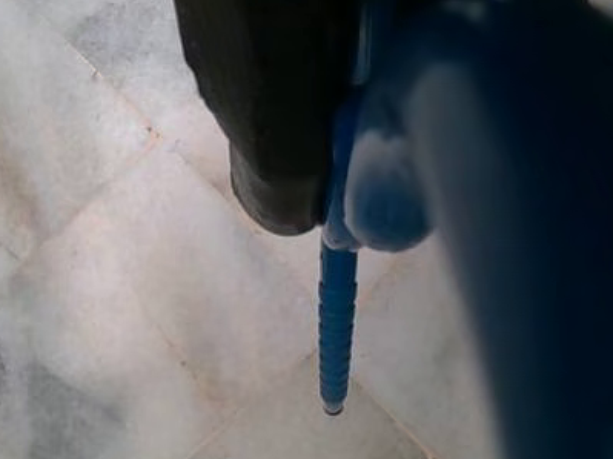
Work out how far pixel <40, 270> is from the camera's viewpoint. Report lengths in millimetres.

~631 mm

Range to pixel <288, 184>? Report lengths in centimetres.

~9 cm

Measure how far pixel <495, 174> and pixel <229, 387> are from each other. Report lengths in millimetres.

~589 mm

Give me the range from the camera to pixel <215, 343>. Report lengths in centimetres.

~63 cm

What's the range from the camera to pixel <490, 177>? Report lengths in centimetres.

~8 cm

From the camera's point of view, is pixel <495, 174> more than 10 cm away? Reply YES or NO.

NO

